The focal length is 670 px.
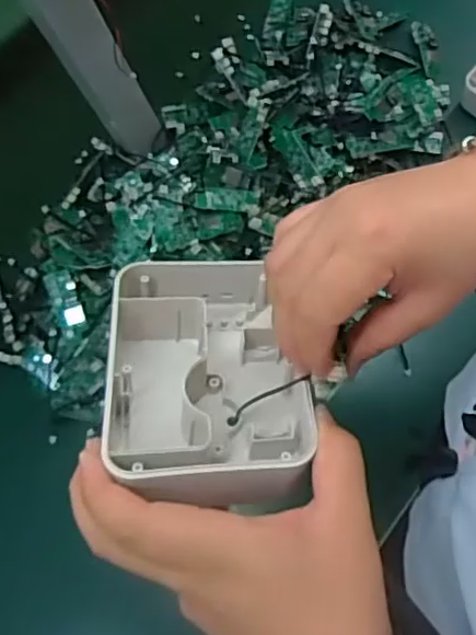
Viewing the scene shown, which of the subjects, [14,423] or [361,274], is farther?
[14,423]

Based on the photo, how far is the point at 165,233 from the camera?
597 millimetres

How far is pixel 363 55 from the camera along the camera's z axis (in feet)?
2.238

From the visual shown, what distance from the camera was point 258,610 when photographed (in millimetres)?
298

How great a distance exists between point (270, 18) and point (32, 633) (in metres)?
0.640

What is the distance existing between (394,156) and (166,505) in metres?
0.461

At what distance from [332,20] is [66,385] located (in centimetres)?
44.5

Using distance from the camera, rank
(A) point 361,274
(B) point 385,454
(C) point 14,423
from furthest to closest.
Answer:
(C) point 14,423, (B) point 385,454, (A) point 361,274

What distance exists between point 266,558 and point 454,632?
0.156 m

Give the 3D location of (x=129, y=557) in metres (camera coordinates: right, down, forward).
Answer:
(-0.042, 0.098, 0.308)

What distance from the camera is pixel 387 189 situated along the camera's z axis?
11.47 inches

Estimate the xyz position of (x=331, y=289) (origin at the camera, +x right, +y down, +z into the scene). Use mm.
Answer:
(42, -13, 289)

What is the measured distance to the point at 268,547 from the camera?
299 mm

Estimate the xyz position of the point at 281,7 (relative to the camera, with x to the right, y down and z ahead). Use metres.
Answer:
(0.050, -0.349, 0.711)

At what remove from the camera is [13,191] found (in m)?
0.728

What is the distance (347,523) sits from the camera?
0.305m

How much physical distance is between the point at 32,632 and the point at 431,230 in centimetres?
55.0

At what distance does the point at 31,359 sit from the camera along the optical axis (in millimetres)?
654

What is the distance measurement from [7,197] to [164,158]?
0.182m

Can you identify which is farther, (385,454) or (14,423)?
(14,423)

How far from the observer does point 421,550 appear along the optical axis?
1.372 feet

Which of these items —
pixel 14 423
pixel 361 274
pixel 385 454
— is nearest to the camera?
pixel 361 274
